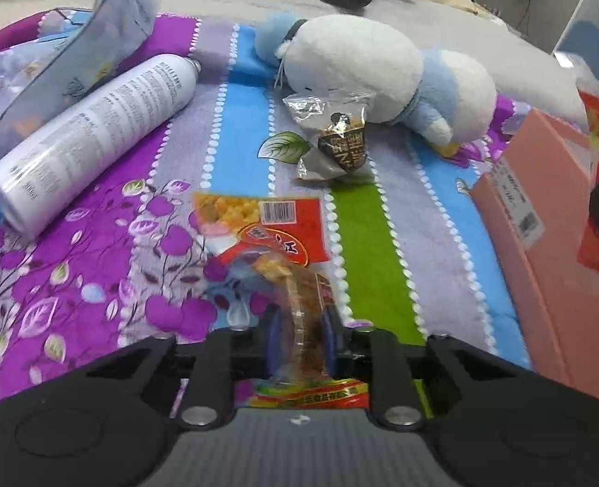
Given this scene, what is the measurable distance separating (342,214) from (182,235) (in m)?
0.12

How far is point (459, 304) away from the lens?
0.23 metres

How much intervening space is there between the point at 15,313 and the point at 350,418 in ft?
0.66

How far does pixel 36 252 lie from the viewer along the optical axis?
0.18 metres

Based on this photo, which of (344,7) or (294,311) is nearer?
(294,311)

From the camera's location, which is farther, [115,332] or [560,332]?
[560,332]

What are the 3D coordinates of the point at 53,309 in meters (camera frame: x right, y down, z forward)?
(-0.141, 0.039, 0.159)

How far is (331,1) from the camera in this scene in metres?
0.47

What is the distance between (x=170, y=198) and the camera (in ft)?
0.76

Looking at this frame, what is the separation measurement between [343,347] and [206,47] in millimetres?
323

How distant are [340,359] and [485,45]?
72.8cm

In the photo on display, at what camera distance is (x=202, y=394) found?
0.07 metres

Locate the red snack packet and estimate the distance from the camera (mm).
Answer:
[278,248], 165 mm

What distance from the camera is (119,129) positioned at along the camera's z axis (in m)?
0.22

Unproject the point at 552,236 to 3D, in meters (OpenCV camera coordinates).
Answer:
(0.196, -0.004, 0.216)

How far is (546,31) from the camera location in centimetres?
129.0

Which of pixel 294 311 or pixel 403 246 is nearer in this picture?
pixel 294 311

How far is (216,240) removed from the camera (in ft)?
0.53
